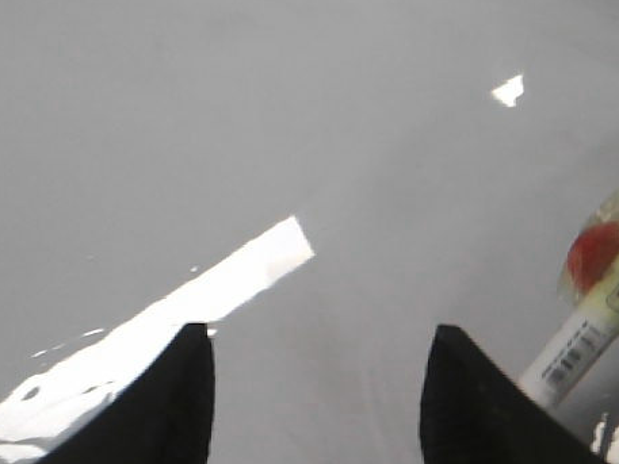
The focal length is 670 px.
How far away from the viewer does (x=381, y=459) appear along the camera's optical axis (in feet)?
0.82

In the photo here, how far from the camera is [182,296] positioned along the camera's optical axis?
0.27 metres

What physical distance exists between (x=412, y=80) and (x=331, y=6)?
0.237ft

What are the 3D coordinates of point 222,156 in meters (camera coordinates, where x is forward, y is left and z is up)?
(0.311, 0.041, 0.036)

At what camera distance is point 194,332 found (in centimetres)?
11.0

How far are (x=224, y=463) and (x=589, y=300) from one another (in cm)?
13.5

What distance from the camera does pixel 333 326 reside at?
0.28 metres

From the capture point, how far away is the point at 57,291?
261 mm

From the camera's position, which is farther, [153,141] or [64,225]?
[153,141]

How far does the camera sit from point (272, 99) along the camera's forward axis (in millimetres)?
338

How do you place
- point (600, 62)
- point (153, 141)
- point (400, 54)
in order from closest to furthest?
point (153, 141) < point (400, 54) < point (600, 62)

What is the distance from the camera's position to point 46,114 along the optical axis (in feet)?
1.00

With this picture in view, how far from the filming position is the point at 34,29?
330 millimetres

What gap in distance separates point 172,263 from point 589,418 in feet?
0.59

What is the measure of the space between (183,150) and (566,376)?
0.19m

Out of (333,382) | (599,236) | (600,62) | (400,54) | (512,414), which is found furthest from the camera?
(600,62)

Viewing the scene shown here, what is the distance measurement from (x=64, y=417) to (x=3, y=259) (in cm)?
6.8

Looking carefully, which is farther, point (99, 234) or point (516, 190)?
point (516, 190)

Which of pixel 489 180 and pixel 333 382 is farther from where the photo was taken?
pixel 489 180

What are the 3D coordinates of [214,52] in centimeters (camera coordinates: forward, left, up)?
(34.9, 5.0, 9.5)

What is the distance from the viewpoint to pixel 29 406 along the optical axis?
23.8 cm

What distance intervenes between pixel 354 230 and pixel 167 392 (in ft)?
0.72

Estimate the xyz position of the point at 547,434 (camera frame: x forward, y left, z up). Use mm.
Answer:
(83, -29, -24)
